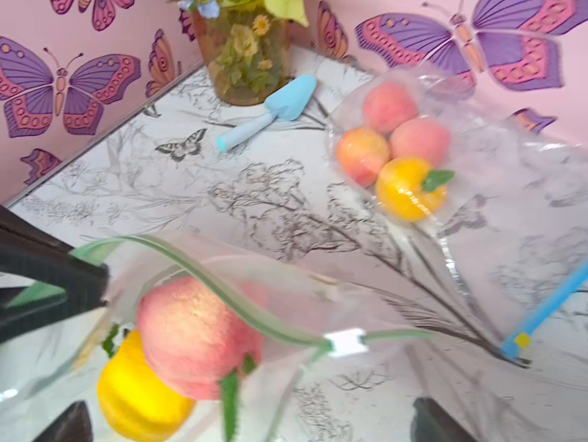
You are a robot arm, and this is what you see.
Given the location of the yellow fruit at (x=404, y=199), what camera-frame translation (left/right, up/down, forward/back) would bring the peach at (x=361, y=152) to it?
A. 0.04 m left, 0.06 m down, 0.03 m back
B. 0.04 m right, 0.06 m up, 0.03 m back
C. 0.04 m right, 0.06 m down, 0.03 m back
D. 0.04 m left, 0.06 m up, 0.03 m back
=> C
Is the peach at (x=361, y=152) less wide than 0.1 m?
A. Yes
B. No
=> A
